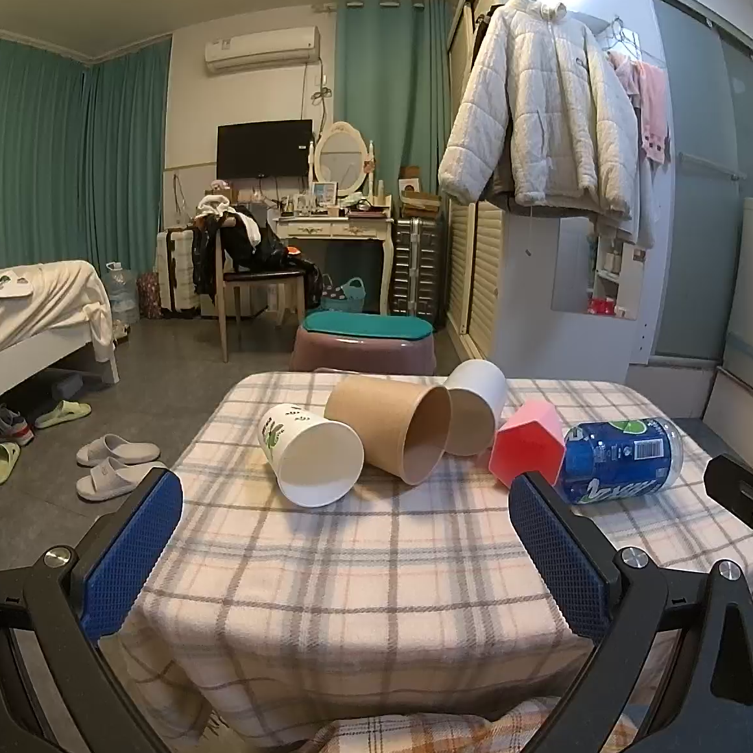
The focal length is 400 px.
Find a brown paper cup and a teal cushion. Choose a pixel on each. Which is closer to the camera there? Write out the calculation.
Brown paper cup: at (400, 419), depth ≈ 29.8 cm
Teal cushion: at (339, 323), depth ≈ 95.6 cm
Depths: 29.8 < 95.6
Answer: brown paper cup
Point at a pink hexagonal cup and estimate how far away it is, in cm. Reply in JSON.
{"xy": [530, 440], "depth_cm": 29.7}
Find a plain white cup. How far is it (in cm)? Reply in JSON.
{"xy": [314, 454], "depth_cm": 29.5}
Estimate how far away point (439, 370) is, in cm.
194.0
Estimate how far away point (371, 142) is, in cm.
251.2
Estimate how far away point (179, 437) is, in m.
1.310
